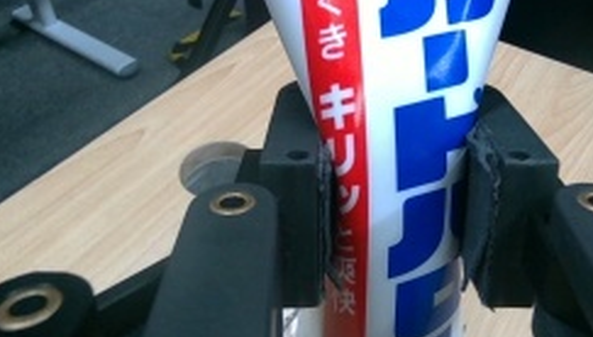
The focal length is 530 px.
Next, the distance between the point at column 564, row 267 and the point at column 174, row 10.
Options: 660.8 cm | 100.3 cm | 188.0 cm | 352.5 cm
188.0 cm
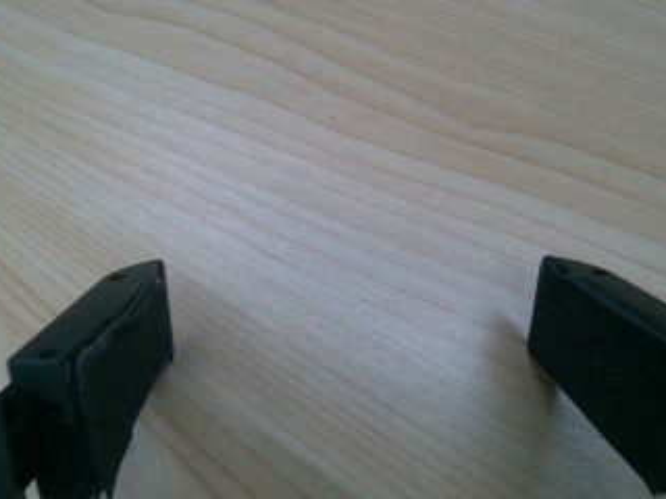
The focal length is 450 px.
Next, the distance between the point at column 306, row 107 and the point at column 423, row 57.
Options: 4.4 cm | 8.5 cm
4.4 cm
